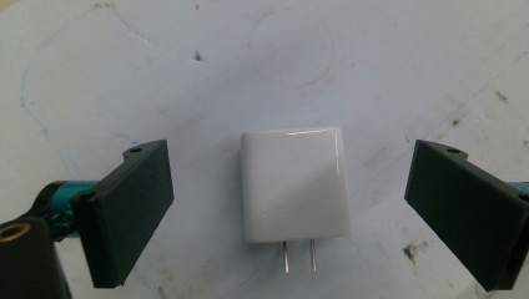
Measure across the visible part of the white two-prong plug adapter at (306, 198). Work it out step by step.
Physical size ≈ 4.4 cm
Endpoints: (243, 202), (347, 196)
Size in the image = √((347 − 243)² + (202 − 196)²) = 104 px
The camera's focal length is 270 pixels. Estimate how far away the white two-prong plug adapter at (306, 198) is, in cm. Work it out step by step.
Depth = focal length × physical size / size in the image = 270 × 4.4 / 104 = 11.4 cm
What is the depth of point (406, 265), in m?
0.14
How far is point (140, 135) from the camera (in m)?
0.15
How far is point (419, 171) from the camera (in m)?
0.10
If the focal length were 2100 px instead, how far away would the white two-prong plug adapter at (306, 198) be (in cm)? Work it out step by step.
Depth = focal length × physical size / size in the image = 2100 × 4.4 / 104 = 88.8 cm
